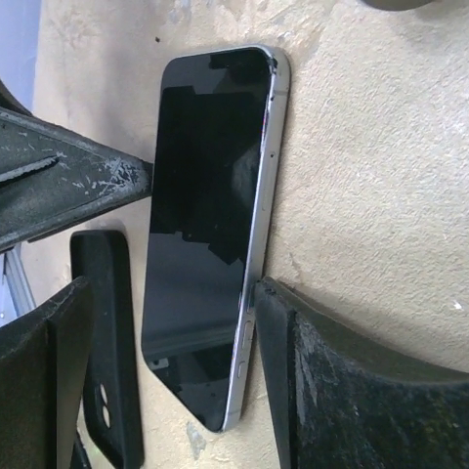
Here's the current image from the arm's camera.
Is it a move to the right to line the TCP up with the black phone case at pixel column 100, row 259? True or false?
false
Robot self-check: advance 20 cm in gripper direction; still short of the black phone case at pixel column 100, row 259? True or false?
false
